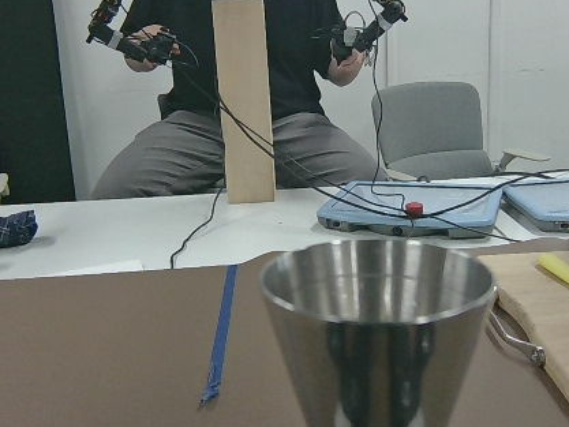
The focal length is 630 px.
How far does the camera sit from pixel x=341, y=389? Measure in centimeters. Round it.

17 centimeters

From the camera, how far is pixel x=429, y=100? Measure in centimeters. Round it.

213 centimeters

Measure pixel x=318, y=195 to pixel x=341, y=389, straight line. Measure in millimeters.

1125 millimeters

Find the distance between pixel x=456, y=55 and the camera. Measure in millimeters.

2478 millimeters

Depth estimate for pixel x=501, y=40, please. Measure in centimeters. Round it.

247 centimeters

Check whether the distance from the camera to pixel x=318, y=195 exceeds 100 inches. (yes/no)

no

